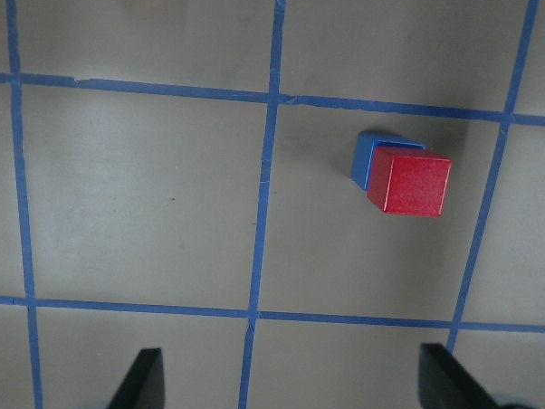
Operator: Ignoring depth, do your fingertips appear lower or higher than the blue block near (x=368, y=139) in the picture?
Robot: lower
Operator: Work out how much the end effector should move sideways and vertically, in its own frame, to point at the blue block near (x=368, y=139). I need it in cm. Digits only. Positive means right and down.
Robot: (9.1, -9.1)
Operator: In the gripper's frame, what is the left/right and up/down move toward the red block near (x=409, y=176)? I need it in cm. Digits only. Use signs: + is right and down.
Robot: (11.0, -5.9)
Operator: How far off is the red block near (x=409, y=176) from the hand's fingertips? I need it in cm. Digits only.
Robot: 22.4
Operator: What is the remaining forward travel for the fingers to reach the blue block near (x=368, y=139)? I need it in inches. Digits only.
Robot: 9.6
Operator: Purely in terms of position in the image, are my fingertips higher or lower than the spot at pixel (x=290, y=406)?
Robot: higher
